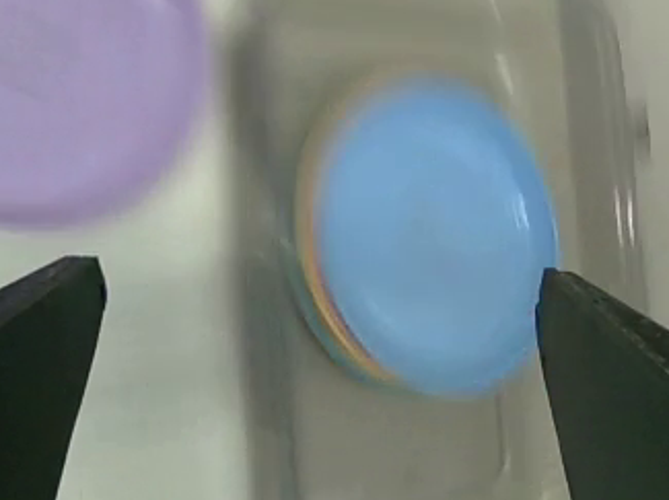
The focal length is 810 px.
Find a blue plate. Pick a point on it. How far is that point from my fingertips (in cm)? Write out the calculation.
Where the fingertips would meet: at (312, 283), depth ≈ 14.9 cm
Blue plate: at (435, 221), depth ≈ 50.7 cm
Forward = object depth - fingertip depth = 50.7 - 14.9 = 35.8 cm
Right of the fingertips ≈ 6.2 cm
Down from the fingertips ≈ 0.1 cm
Total distance = sqrt(forward^2 + right^2 + down^2) = sqrt(35.8^2 + 6.2^2 + 0.1^2) = 36.3 cm
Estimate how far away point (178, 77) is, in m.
0.473
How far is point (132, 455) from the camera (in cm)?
43.6
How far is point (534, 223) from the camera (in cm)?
54.6
